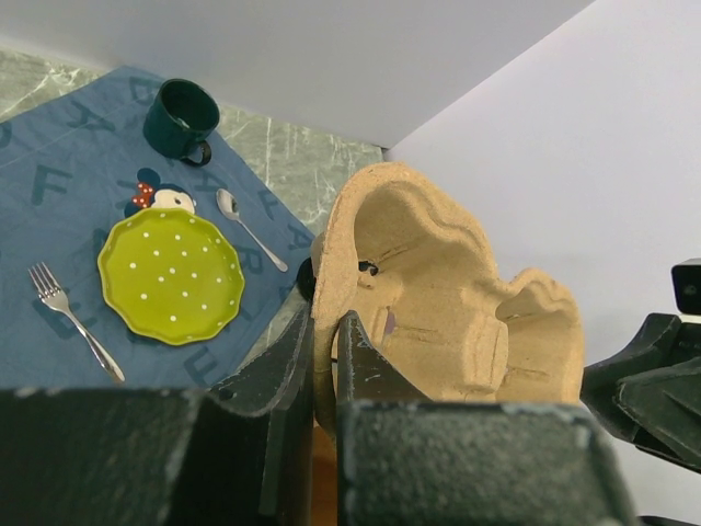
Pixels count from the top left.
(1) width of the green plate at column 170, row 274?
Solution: 19.2 centimetres
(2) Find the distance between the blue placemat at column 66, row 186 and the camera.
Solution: 54.3 centimetres
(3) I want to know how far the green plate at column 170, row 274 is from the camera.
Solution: 58.9 centimetres
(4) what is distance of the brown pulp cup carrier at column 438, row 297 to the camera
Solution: 20.2 centimetres
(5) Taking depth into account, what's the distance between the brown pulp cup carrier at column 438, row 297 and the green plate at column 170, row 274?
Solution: 48.3 centimetres
